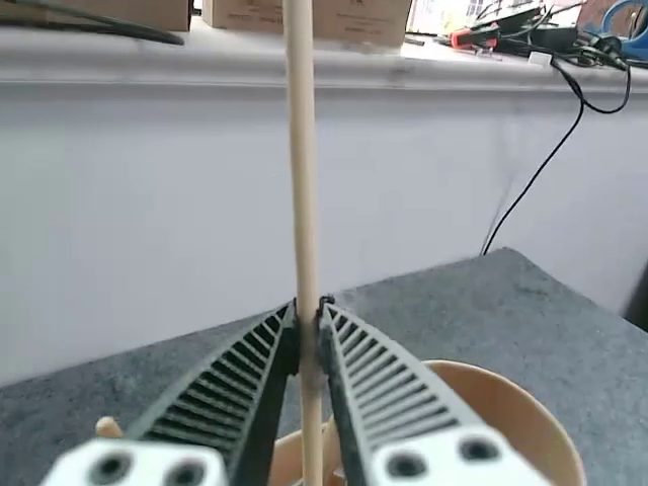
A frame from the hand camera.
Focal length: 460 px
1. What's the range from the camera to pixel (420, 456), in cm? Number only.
7.3
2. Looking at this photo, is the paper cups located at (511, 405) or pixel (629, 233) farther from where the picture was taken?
pixel (629, 233)
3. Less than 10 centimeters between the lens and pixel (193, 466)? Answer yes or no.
Yes.
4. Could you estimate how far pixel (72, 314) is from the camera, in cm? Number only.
37.9
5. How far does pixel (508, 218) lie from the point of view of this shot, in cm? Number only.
64.7
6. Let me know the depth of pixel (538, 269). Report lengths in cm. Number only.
64.4
